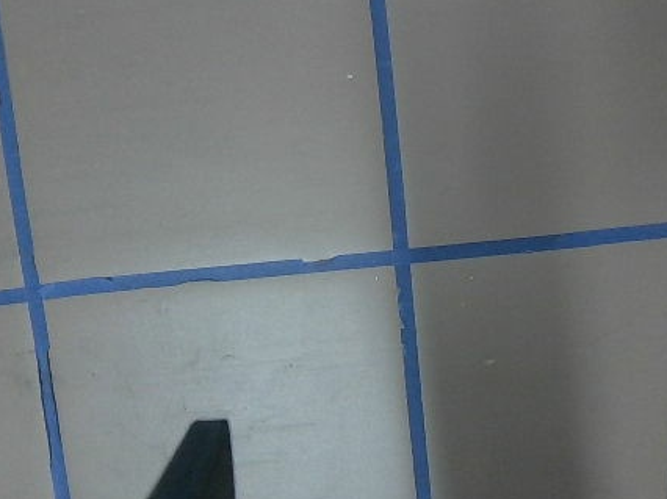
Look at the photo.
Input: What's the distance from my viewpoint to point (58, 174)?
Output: Approx. 47.9 centimeters.
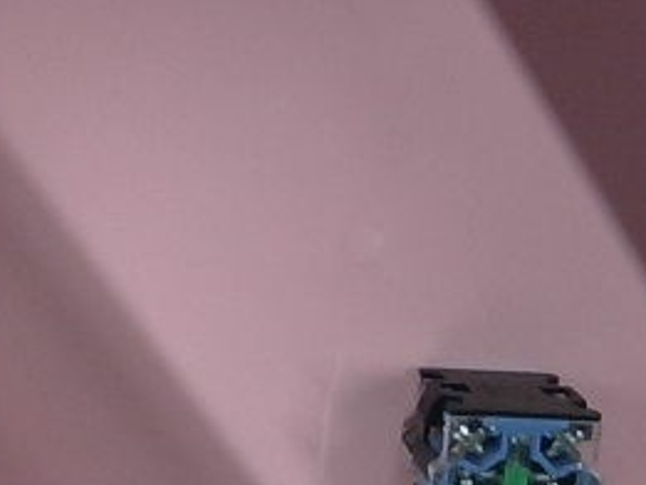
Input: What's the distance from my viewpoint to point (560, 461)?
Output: Approx. 23.8 centimeters.
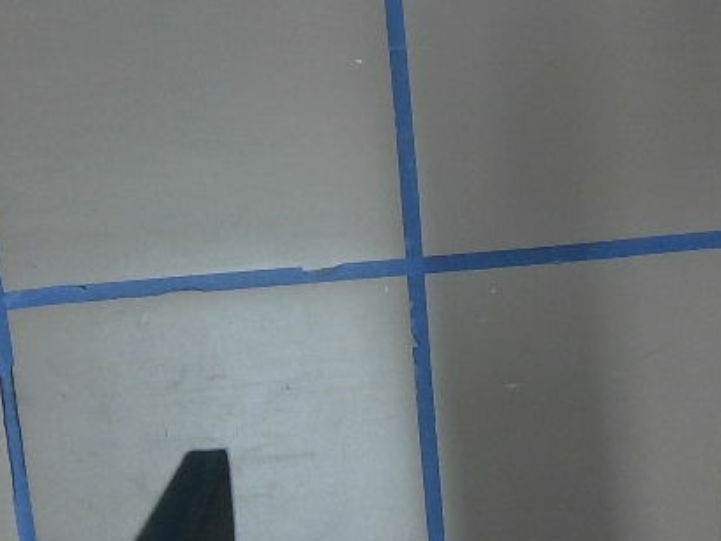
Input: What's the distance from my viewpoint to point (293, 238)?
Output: Approx. 46.6 centimeters.
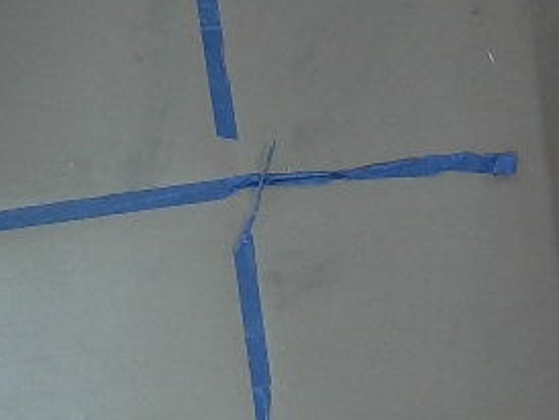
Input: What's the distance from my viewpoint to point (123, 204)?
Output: Approx. 45.5 centimeters.
